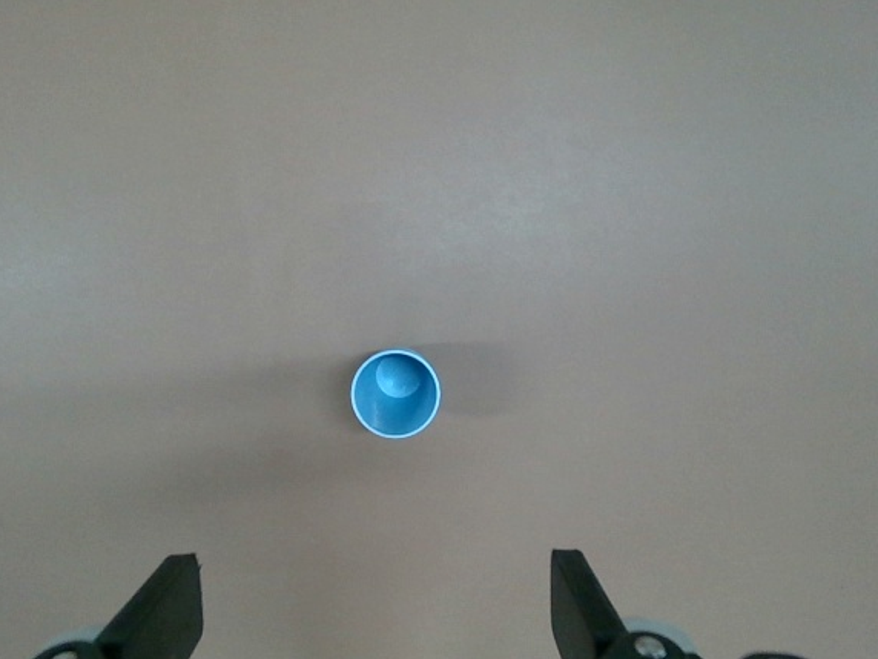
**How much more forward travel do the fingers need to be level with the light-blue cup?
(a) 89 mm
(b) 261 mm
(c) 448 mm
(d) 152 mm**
(c)

